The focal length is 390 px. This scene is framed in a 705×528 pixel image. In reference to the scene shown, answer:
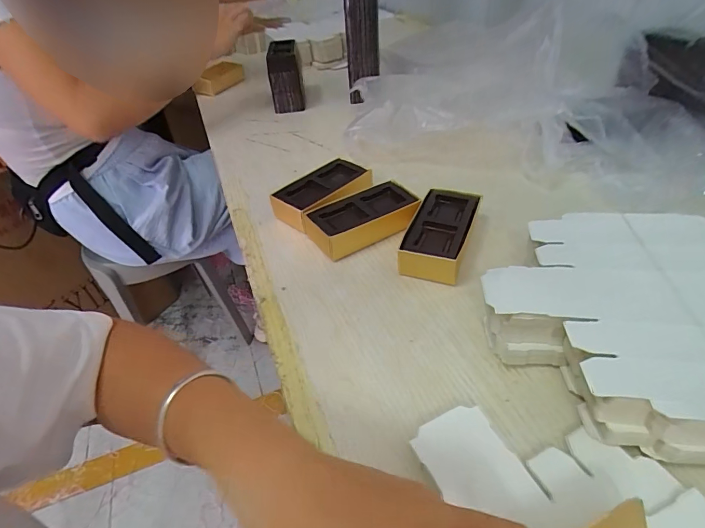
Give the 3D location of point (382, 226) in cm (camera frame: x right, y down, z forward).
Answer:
(3.1, -3.9, 40.4)

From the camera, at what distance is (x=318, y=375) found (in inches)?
11.94

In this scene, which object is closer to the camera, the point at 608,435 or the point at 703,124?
the point at 608,435

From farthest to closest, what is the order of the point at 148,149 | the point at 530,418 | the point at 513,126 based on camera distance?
the point at 148,149
the point at 513,126
the point at 530,418

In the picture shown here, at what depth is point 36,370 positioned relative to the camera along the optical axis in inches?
8.80

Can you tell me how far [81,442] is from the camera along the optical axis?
0.994 metres

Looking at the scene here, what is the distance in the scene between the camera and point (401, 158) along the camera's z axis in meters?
0.545

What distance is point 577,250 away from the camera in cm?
31.6

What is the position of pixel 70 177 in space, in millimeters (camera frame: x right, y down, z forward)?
(-525, -161, 729)

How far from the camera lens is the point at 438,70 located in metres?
0.604

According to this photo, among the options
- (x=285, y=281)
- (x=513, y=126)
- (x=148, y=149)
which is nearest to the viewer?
(x=285, y=281)

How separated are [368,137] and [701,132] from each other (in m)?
0.395

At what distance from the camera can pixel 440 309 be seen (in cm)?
34.1

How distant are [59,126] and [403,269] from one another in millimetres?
663

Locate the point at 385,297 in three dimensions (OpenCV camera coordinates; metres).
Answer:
(0.030, 0.031, 0.360)

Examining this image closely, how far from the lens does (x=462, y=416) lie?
10.17 inches

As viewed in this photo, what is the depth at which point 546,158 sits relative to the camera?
454mm

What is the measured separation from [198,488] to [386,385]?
2.823 feet

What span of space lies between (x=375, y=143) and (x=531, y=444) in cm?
40.2

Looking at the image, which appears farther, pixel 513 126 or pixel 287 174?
pixel 287 174

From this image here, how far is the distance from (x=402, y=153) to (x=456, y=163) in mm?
79

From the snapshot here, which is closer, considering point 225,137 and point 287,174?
point 287,174

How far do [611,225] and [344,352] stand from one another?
0.816 ft
